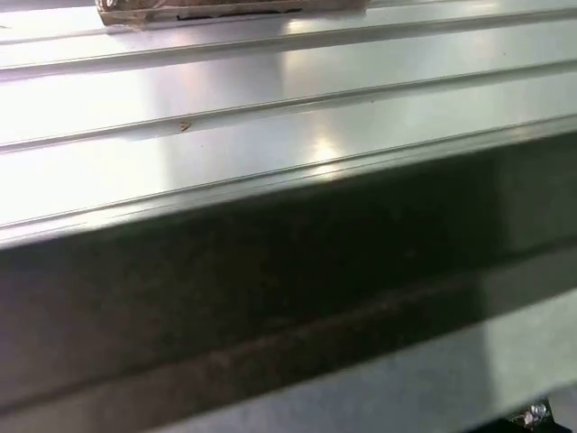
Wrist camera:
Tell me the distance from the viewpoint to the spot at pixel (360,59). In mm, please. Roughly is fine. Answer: 222 mm
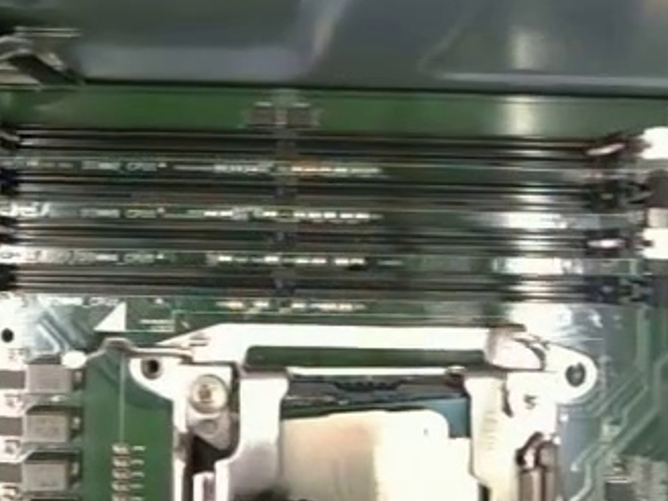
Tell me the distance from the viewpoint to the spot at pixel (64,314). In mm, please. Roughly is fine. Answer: 173 mm
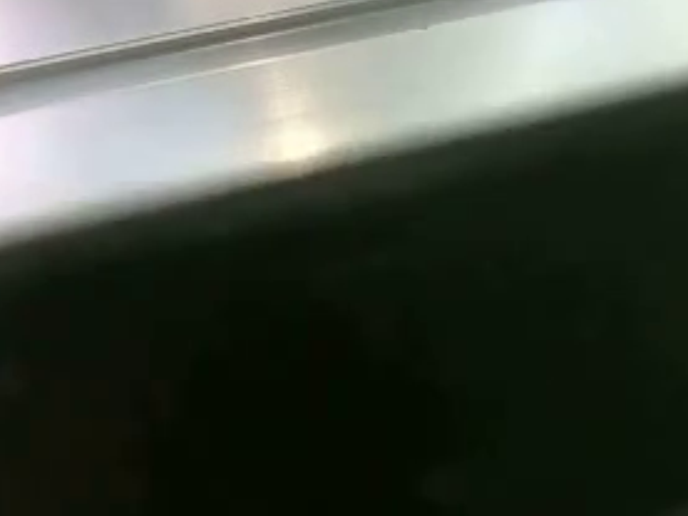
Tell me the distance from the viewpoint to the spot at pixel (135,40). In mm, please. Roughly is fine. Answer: 204 mm
